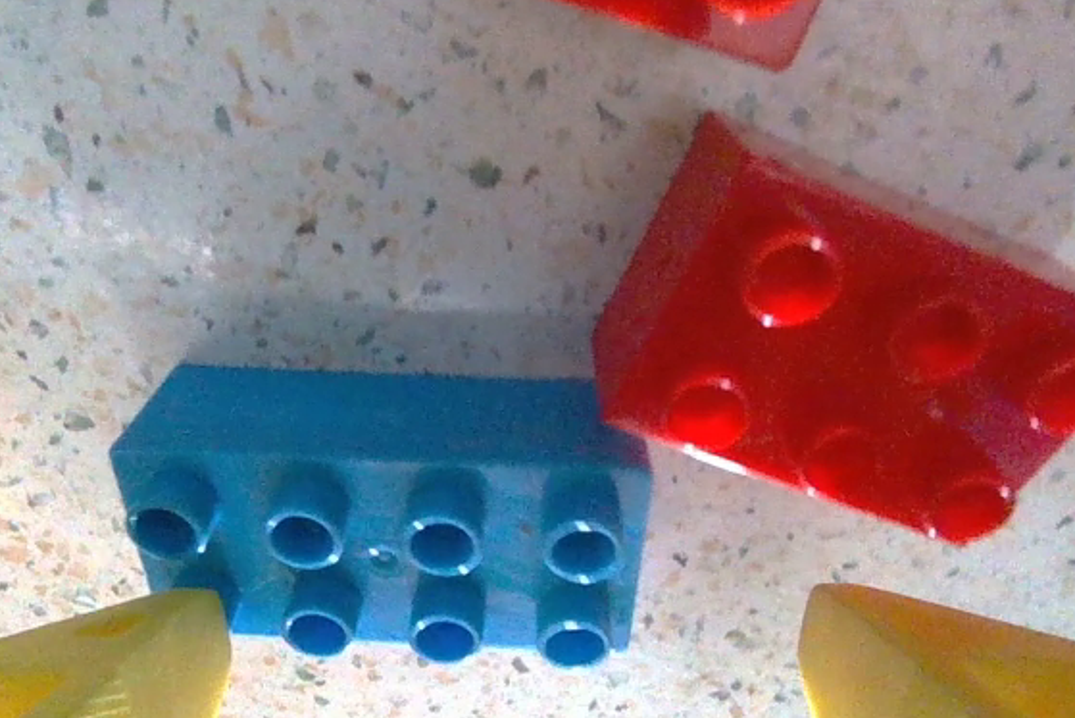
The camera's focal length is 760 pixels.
The image puts the blue brick at (385, 453) at a depth of 3.4 in.
The longest side of the blue brick at (385, 453) is approximately 2.4 in.
The real width of the blue brick at (385, 453) is roughly 1.4 in.
Measured point to point, the blue brick at (385, 453) and the red brick at (862, 337) are 2.1 in apart.
